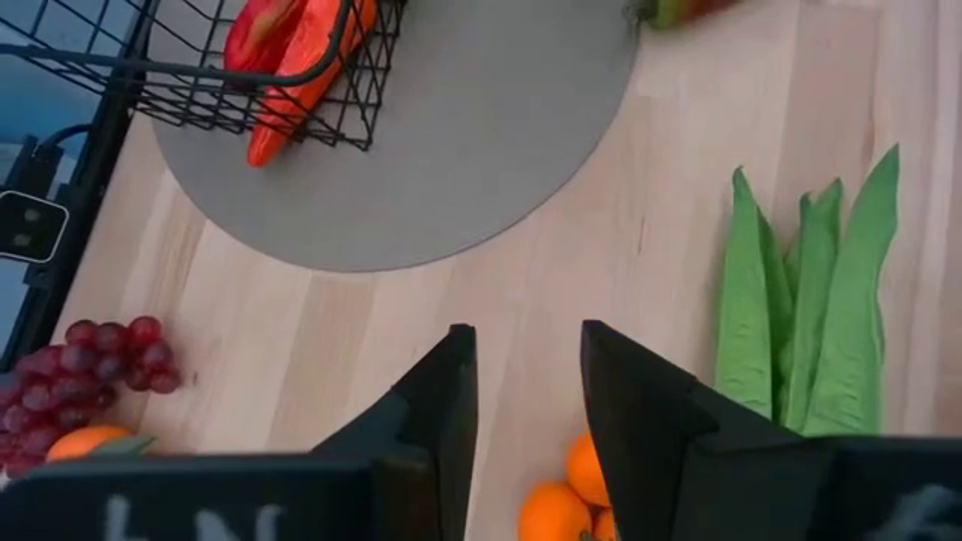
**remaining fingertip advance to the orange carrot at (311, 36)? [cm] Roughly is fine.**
around 26 centimeters

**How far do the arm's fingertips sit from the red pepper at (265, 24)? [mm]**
around 336 millimeters

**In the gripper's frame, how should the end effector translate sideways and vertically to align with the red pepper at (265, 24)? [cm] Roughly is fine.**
16 centimeters to the left, 10 centimeters up

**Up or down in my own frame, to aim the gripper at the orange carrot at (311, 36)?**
up

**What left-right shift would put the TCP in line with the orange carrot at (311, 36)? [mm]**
123 millimeters to the left

